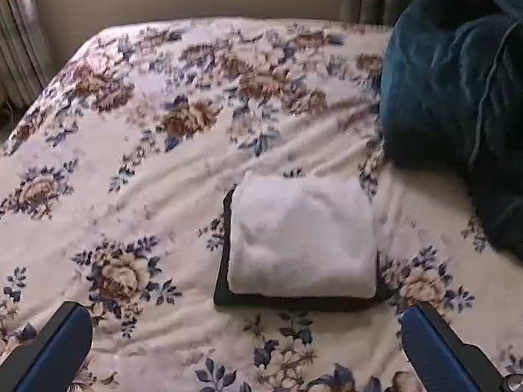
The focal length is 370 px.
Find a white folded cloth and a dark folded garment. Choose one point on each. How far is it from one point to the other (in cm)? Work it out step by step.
White folded cloth: at (301, 234), depth ~ 63.8 cm
Dark folded garment: at (292, 302), depth ~ 61.1 cm
Difference in the image plane ~ 11.5 cm
Depth difference = 63.8 - 61.1 = 2.7 cm
Straight-line distance = sqrt(difference in the image plane**2 + depth difference**2) = sqrt(11.5**2 + 2.7**2) = 11.8 cm
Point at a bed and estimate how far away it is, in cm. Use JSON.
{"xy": [145, 158], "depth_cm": 85.2}
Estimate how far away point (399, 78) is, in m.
0.846
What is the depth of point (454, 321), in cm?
56.6
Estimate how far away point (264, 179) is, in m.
0.727
